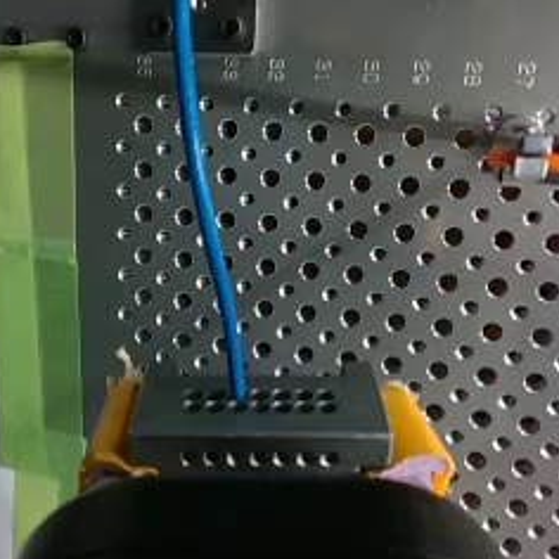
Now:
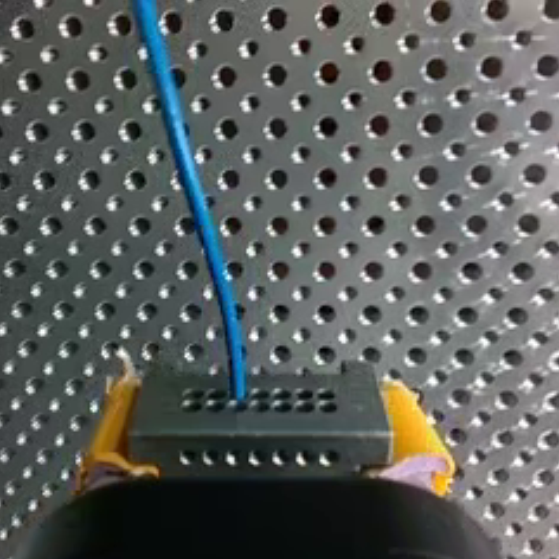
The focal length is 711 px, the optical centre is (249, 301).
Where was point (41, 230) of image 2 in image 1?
hidden
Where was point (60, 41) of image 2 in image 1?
[297, 321]
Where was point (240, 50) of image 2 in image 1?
[457, 351]
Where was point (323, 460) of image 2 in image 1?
moved
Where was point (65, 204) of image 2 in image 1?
hidden
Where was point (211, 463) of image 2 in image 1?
moved
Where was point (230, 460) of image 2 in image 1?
moved
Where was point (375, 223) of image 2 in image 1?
out of view
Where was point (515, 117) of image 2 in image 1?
out of view
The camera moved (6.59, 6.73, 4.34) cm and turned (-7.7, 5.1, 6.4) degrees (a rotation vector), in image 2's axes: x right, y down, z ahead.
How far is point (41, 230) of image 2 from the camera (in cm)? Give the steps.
In image 1: hidden, so can't triangulate
Depth ≈ 31.5 cm
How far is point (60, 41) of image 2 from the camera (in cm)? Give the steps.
In image 1: (297, 321)
Lens distortion: small
Corrected for the turn = (297, 321) rotated by (7.7, -5.1, -6.4) degrees = (230, 223)
Disparity in y = 223 − 41 = 182 px
Pixels from centre = 223 − 301 = -78 px
Depth = (focal length × move down − pixels from centre × move ahead) ÷ disparity = (711 × 6.73 − (-78) × 4.34) ÷ 182 = (4785.03 − (-338.52)) ÷ 182 = 5123.55 ÷ 182 = 28.2 cm
